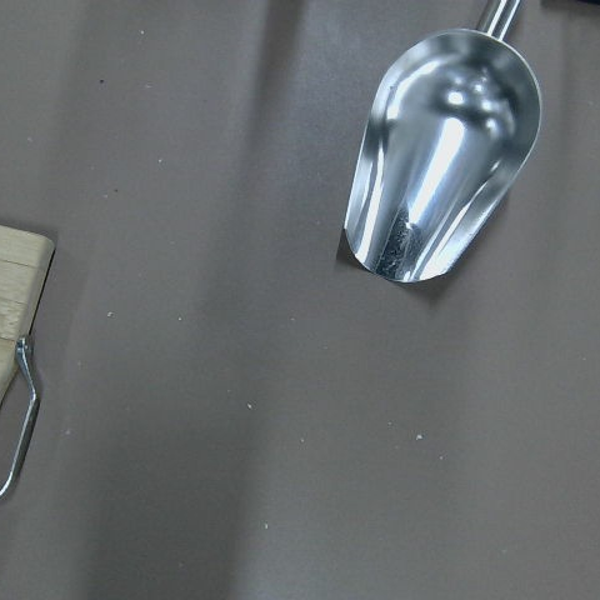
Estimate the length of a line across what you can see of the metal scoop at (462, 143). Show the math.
Actual size ≈ 9.4 cm
Opposite edges: (371, 107), (521, 167)
Size in the image = √((521 − 371)² + (167 − 107)²) = 162 px
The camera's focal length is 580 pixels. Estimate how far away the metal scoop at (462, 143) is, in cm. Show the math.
Distance = focal length × actual size ÷ size in the image = 580 × 9.4 ÷ 162 = 33.7 cm
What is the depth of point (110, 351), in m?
0.35
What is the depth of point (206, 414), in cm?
34.6
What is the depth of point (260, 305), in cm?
35.7
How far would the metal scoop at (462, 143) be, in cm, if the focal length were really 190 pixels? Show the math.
Distance = focal length × actual size ÷ size in the image = 190 × 9.4 ÷ 162 = 11.0 cm
